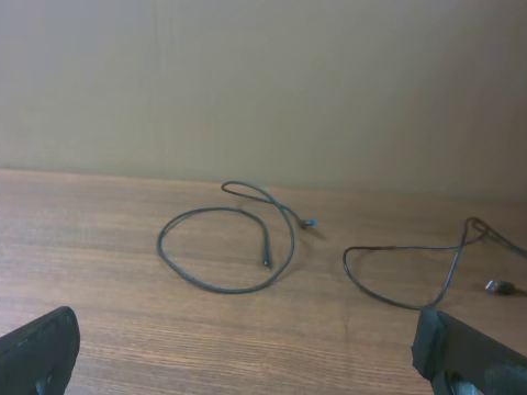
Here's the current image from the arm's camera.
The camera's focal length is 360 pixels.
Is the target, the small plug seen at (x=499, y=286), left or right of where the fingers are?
Right
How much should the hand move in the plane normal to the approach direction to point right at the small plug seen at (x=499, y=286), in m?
0.273 m to the right / 0.184 m down
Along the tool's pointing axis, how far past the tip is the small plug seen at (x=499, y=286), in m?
0.246 m
